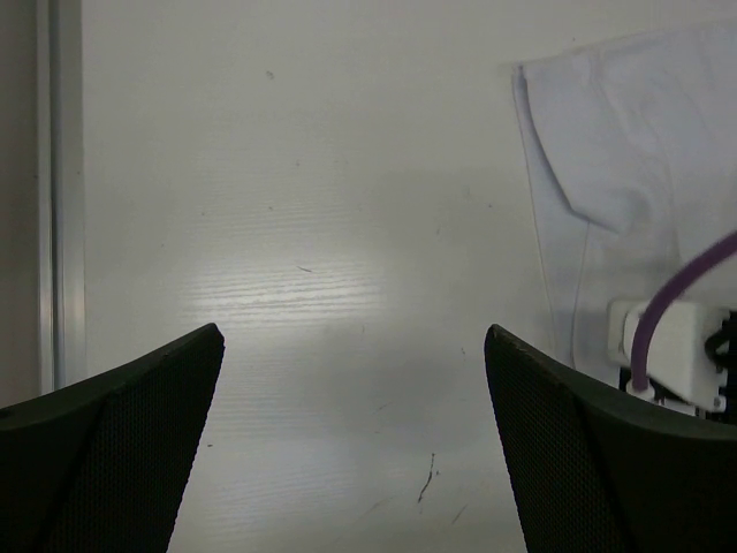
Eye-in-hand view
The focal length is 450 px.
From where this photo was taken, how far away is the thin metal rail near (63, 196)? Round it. approximately 36cm
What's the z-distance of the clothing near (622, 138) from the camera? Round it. approximately 40cm
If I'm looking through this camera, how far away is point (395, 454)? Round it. approximately 36cm
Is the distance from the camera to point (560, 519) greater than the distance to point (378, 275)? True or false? false
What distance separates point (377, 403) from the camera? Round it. approximately 37cm
